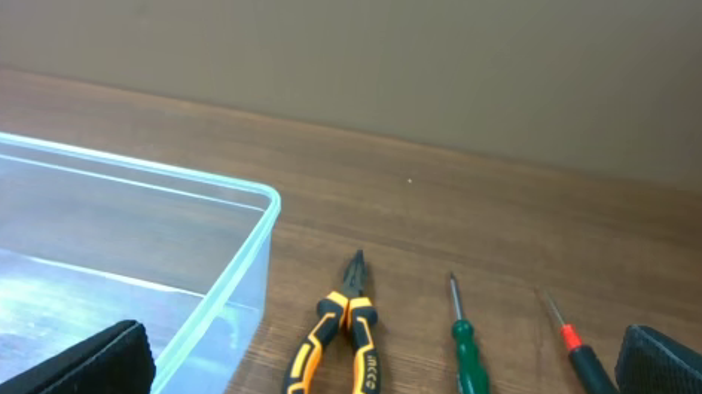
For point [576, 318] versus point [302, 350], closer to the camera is point [302, 350].
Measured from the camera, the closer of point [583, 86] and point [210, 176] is point [210, 176].
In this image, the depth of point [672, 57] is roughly 49.6 cm.
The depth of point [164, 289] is 36.5 cm.
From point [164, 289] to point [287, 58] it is 35.8 cm.
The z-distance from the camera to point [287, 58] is 62.0 cm.
